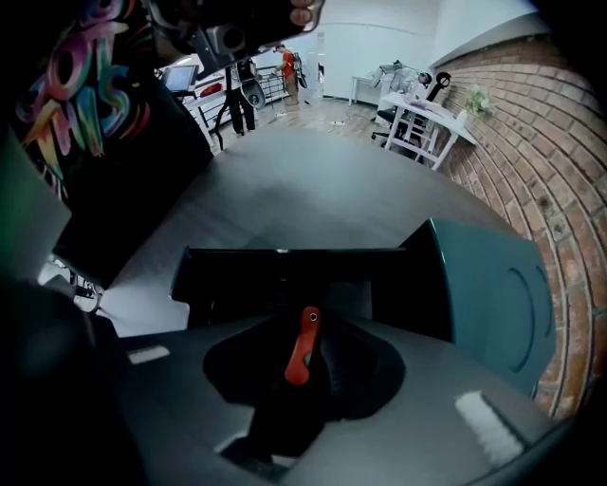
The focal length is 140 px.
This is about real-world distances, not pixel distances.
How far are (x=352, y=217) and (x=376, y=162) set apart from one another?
13.1 centimetres

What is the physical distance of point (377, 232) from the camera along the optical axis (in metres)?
0.153

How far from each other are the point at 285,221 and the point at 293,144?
0.582 feet

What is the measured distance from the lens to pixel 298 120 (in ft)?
6.886

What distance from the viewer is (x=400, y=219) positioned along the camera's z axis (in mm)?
159

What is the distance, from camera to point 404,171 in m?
0.202

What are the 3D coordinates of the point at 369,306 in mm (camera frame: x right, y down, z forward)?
(69, 73, 140)

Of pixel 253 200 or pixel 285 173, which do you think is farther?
pixel 285 173

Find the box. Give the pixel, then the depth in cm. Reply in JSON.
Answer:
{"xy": [219, 255], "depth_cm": 9.5}

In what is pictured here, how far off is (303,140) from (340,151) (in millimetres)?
79

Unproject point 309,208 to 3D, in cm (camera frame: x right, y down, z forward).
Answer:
(0.5, -3.7, 17.2)

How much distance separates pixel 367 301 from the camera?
0.142m

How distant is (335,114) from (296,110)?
829 millimetres

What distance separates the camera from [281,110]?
2444 millimetres

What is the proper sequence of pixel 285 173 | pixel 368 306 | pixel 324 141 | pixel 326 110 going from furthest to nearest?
pixel 326 110, pixel 324 141, pixel 285 173, pixel 368 306

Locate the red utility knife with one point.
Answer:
(302, 346)

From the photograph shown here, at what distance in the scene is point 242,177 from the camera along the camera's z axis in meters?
0.207

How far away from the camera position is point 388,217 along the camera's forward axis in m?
0.160

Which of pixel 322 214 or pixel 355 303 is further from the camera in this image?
pixel 322 214
